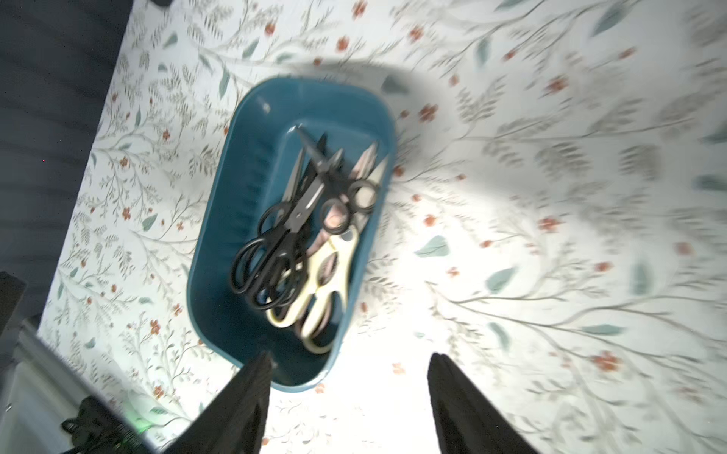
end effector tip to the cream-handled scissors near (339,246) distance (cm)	16.2
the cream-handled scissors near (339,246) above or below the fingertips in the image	above
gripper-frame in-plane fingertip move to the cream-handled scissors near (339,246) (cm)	1.5 to the left, 4.6 down
